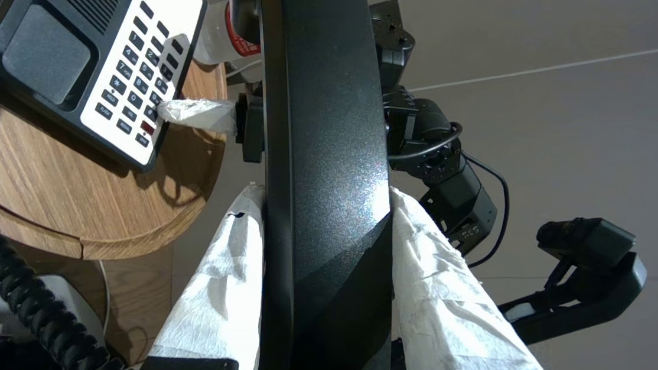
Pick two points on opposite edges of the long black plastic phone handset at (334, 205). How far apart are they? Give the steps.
Physical size: about 3.2 cm
Edges: (266, 205), (389, 206)
Apparent size = sqrt((389 - 266)^2 + (206 - 205)^2) = 123 px
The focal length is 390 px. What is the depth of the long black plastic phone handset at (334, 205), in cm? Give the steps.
Depth = focal length * physical size / apparent size = 390 * 3.2 / 123 = 10.1 cm
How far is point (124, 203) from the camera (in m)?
0.371
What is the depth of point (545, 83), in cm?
94.0
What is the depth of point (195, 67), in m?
0.495
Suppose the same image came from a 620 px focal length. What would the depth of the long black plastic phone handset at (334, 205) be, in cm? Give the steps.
Depth = focal length * physical size / apparent size = 620 * 3.2 / 123 = 16.1 cm
